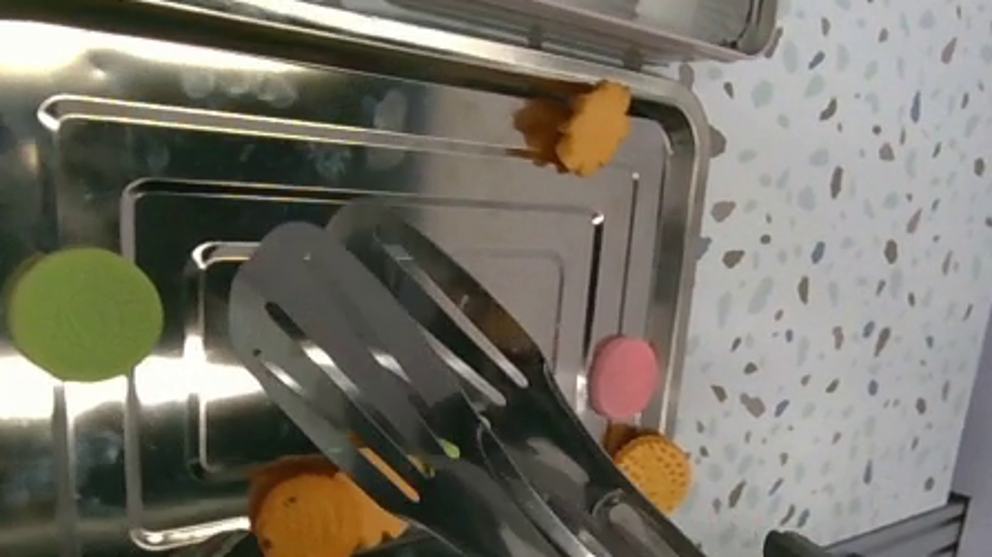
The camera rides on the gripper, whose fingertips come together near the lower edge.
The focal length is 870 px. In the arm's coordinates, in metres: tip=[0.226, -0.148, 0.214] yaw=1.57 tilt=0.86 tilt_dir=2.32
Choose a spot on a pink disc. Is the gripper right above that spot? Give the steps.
Pink disc: at (622, 380)
Going straight down, the gripper lands at: (148, 339)
Error right in the picture ≈ 0.230 m
Error up in the picture ≈ -0.056 m
Picture right, in the arm's axes = (cos(yaw), sin(yaw)) = (cos(1.57), sin(1.57)) = (0.001, 1.000)
Picture up, in the arm's axes = (-sin(yaw), cos(yaw)) = (-1.000, 0.001)
Move = error right × picture right + error up × picture up = 0.230 × (0.001, 1.000) + (-0.056) × (-1.000, 0.001) = (0.056, 0.230) m
Goal = tip + move = (0.226, -0.148) + (0.056, 0.230) = (0.282, 0.082) m
Length of the move = √(0.056² + 0.230²) = 0.237 m
Lined up (within 0.02 m)? 0.237 ≥ 0.02, so no
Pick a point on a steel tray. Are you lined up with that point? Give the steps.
Steel tray: at (65, 98)
Going straight down, the gripper lands at: (148, 339)
Error right in the picture ≈ -0.014 m
Error up in the picture ≈ 0.077 m
Picture right, in the arm's axes = (cos(yaw), sin(yaw)) = (cos(1.57), sin(1.57)) = (0.001, 1.000)
Picture up, in the arm's axes = (-sin(yaw), cos(yaw)) = (-1.000, 0.001)
Move = error right × picture right + error up × picture up = -0.014 × (0.001, 1.000) + 0.077 × (-1.000, 0.001) = (-0.077, -0.014) m
Goal = tip + move = (0.226, -0.148) + (-0.077, -0.014) = (0.149, -0.162) m
Length of the move = √((-0.077)² + (-0.014)²) = 0.078 m
Lined up (within 0.02 m)? 0.078 ≥ 0.02, so no
